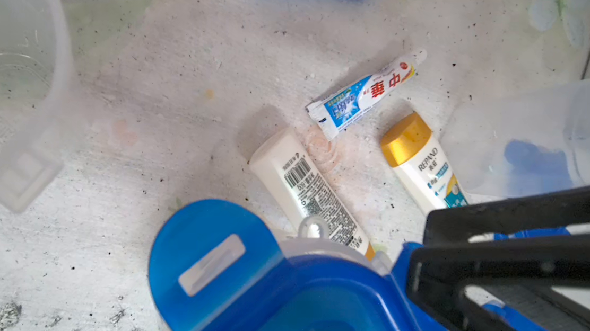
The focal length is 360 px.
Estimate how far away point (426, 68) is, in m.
0.291
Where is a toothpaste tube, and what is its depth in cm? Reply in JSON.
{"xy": [343, 107], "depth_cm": 25.3}
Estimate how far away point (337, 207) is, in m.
0.248
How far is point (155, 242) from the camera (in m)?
0.214
